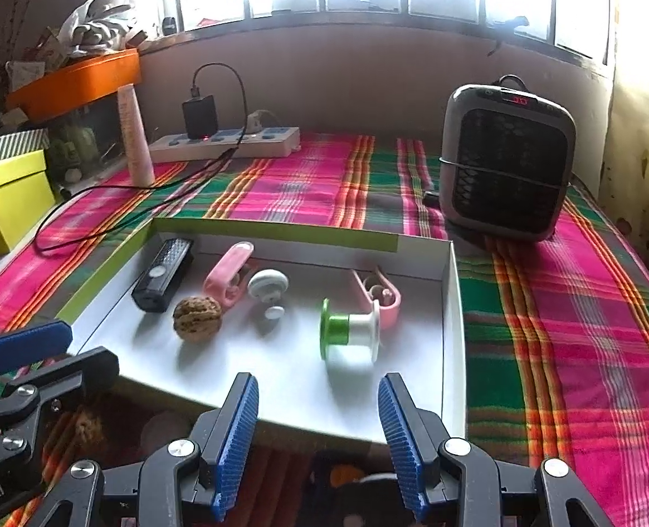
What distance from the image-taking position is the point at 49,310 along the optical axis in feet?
0.746

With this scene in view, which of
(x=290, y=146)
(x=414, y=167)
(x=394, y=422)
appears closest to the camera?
(x=394, y=422)

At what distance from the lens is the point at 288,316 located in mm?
215

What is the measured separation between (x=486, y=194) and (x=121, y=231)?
1.170 ft

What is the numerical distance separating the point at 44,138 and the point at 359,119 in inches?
21.34

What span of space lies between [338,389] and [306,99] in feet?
1.734

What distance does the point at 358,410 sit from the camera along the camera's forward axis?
161mm

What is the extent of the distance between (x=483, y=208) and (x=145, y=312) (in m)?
0.282

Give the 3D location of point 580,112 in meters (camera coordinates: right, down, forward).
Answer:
(0.472, -0.295, 0.459)

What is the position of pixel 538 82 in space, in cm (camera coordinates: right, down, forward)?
(37.6, -33.0, 45.7)

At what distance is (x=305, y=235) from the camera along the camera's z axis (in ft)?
0.792

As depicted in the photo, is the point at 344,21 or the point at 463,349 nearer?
the point at 463,349

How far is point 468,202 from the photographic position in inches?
10.82

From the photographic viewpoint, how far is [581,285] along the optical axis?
23.5cm

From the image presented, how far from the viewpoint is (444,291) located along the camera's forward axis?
0.221 meters

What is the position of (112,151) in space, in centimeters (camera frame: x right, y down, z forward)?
(-39.7, -22.3, 53.8)

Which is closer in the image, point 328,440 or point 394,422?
point 394,422

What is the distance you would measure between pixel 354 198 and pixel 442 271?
5.44 inches

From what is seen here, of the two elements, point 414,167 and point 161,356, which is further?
point 414,167

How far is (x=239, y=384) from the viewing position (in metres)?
0.104

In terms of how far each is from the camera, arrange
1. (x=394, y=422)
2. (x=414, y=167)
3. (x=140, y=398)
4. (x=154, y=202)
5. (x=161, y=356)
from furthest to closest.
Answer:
1. (x=414, y=167)
2. (x=154, y=202)
3. (x=161, y=356)
4. (x=140, y=398)
5. (x=394, y=422)

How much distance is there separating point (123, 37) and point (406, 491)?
704mm

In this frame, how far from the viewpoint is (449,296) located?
7.94 inches
